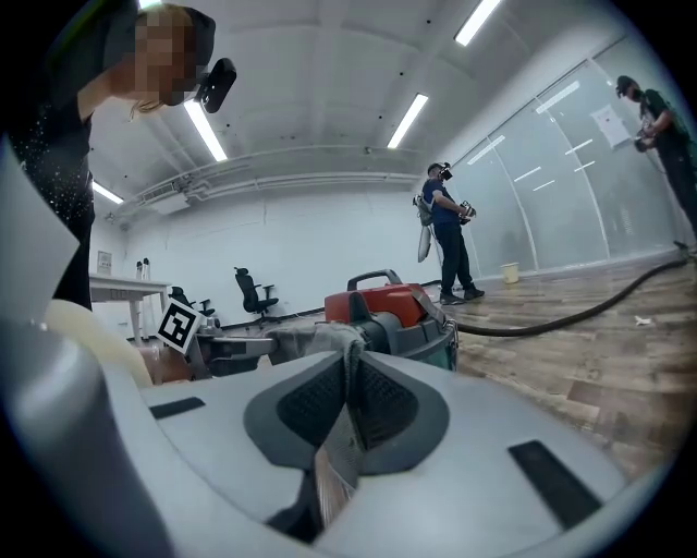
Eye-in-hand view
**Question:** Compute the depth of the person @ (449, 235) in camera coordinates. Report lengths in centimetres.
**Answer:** Approx. 163.4 centimetres.

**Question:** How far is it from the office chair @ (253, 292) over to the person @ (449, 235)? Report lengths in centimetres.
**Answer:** Approx. 317.9 centimetres.

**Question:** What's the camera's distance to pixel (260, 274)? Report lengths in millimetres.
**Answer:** Approx. 3214 millimetres.

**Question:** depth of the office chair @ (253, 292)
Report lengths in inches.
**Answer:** Approx. 108.8 inches.

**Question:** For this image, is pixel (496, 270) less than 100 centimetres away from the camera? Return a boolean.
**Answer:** False

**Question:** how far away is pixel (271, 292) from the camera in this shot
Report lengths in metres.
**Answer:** Approx. 3.225 metres.

